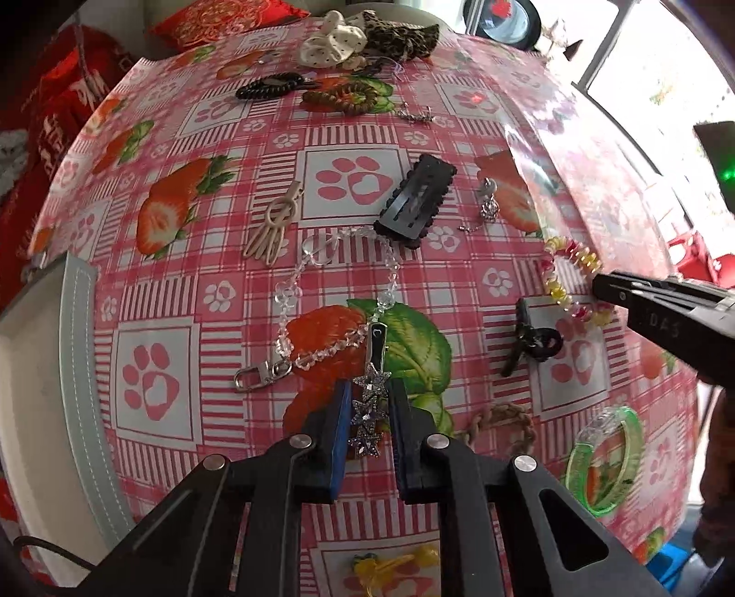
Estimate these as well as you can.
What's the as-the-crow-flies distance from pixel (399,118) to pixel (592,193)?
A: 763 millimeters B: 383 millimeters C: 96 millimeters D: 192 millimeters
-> D
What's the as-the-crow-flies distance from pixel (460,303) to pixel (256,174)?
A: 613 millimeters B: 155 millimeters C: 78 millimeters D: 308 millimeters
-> B
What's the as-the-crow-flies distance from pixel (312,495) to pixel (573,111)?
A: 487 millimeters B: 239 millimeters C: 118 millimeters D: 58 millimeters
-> A
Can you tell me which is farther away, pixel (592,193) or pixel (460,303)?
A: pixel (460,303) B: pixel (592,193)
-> B
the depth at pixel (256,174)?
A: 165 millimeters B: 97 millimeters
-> A
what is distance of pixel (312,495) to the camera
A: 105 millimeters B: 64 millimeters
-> B
